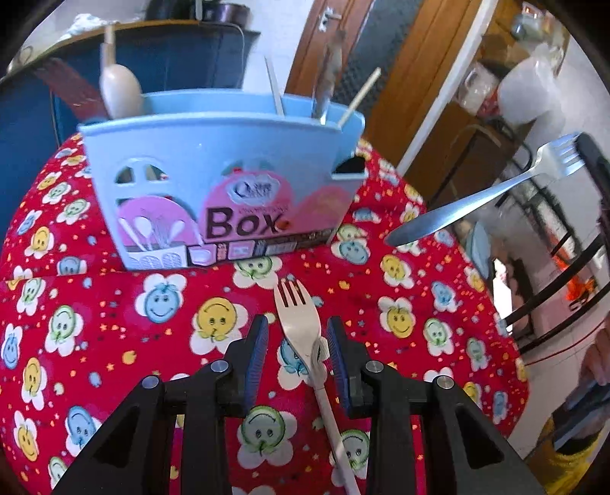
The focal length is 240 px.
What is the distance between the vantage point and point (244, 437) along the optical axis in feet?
0.334

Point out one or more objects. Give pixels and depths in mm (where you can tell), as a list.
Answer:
- wooden spoon [120,91]
- cream plastic fork [299,328]: 145 mm
- red cloth [400,297]: 191 mm
- blue utensil box [221,183]: 118 mm

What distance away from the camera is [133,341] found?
11.3 centimetres

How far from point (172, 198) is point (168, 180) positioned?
12 mm

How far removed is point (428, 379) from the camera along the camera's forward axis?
0.147 m

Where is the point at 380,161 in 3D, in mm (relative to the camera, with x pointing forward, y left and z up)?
(366, -140, 172)

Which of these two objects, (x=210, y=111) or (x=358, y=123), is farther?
(x=358, y=123)

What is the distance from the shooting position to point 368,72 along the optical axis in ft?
3.275

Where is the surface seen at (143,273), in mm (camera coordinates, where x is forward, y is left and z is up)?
(142, 112, -9)

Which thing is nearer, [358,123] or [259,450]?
[259,450]

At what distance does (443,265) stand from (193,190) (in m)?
0.261

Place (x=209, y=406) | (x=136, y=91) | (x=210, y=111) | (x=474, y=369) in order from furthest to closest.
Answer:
1. (x=474, y=369)
2. (x=210, y=111)
3. (x=136, y=91)
4. (x=209, y=406)

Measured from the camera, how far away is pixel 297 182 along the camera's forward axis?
139mm

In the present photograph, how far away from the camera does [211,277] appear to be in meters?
0.158

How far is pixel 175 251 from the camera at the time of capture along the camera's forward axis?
0.143 m

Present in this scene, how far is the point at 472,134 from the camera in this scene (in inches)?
15.90

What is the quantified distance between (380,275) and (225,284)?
5.13 inches

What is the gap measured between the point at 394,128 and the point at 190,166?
152.1cm
